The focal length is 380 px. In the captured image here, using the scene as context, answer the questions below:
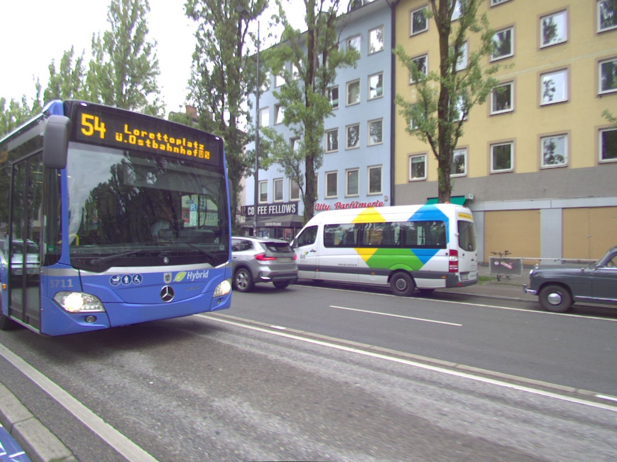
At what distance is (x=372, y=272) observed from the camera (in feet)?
37.9

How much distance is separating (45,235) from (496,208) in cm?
2016

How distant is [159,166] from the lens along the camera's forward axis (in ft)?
17.5

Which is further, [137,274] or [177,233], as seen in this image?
[177,233]

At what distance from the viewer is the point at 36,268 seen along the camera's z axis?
4.17 meters

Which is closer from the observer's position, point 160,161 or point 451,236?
point 160,161

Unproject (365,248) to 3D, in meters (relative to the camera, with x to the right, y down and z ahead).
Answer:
(1.74, 0.52, 11.79)

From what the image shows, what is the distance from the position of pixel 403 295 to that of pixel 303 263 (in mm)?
2928

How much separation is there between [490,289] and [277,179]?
65.6ft

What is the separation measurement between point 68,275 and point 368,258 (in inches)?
342

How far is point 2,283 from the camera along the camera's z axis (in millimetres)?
5247

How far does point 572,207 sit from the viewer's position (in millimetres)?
18058

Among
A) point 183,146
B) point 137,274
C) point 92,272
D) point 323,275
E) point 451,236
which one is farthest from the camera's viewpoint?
point 323,275

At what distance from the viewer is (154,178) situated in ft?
17.6

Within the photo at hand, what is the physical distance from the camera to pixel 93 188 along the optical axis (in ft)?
24.8

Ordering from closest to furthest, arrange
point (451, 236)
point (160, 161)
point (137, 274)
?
point (137, 274) < point (160, 161) < point (451, 236)

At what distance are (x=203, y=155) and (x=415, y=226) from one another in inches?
269

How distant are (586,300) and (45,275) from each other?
10010 mm

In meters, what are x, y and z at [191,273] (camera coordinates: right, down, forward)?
(-1.67, 0.58, 5.40)

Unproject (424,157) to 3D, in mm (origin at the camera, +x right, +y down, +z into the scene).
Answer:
(6685, -4152, 22600)

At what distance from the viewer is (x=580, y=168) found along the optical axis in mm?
17962

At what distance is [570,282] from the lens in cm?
866

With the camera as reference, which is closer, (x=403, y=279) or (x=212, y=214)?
(x=212, y=214)
